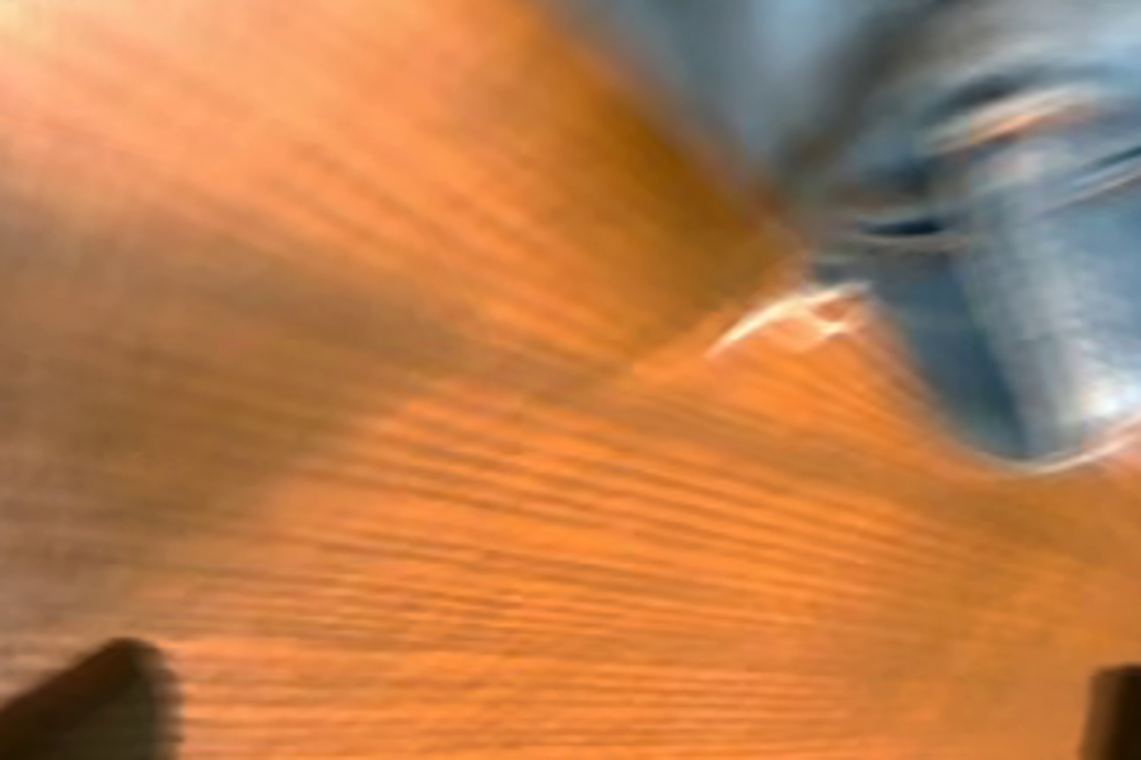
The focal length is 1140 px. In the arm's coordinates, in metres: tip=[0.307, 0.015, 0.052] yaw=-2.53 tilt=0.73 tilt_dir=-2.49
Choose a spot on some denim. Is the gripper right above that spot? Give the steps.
Denim: pixel (887, 12)
Spot straight below the gripper: (264, 399)
Error right in the picture ≈ 0.063 m
Error up in the picture ≈ 0.046 m
Picture right, in the arm's axes = (cos(yaw), sin(yaw)) = (cos(-2.53), sin(-2.53)) = (-0.819, -0.574)
Picture up, in the arm's axes = (-sin(yaw), cos(yaw)) = (0.574, -0.819)
Move = error right · picture right + error up · picture up = 0.063 · (-0.819, -0.574) + 0.046 · (0.574, -0.819) = (-0.025, -0.074) m
Goal = tip + move = (0.307, 0.015) + (-0.025, -0.074) = (0.282, -0.059) m
Length of the move = √((-0.025)² + (-0.074)²) = 0.078 m
Lined up (within 0.02 m)? 0.078 ≥ 0.02, so no
